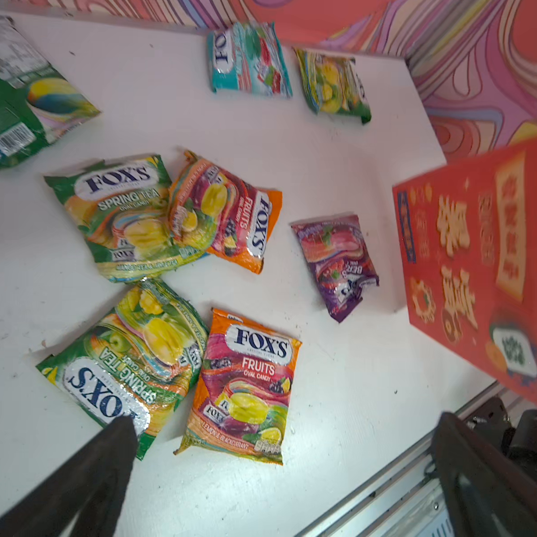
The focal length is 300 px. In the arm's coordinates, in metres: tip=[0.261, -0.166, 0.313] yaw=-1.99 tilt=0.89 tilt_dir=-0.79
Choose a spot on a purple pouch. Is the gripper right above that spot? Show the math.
Purple pouch: at (335, 265)
Going straight down, the gripper lands at: (172, 396)
Gap right in the picture ≈ 0.211 m
Gap up in the picture ≈ 0.165 m
Picture right, in the arm's axes = (cos(yaw), sin(yaw)) = (cos(-1.99), sin(-1.99)) = (-0.407, -0.913)
Picture up, in the arm's axes = (-sin(yaw), cos(yaw)) = (0.913, -0.407)
Move = gap right × picture right + gap up × picture up = 0.211 × (-0.407, -0.913) + 0.165 × (0.913, -0.407) = (0.065, -0.260) m
New position = tip + move = (0.261, -0.166) + (0.065, -0.260) = (0.326, -0.426) m
Length of the move = √(0.065² + (-0.260)²) = 0.268 m
Lined up (within 0.02 m)? 0.268 ≥ 0.02, so no
